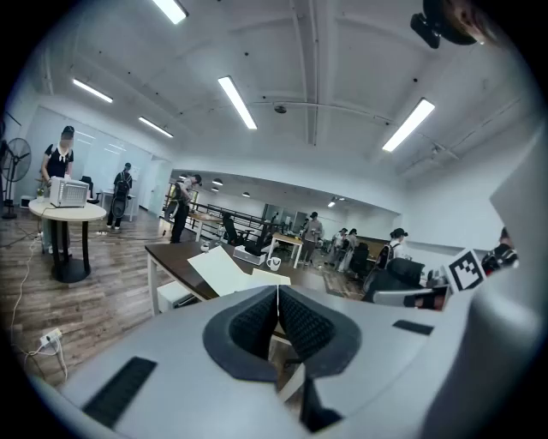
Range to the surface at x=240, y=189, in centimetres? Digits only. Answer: 519.0
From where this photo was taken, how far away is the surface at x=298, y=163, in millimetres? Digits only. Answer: 3186
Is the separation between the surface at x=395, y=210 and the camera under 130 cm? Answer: No
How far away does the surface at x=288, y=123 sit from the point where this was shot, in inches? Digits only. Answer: 110.8
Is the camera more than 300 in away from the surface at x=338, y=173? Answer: No
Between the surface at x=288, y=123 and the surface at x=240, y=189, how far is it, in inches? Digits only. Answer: 125.5
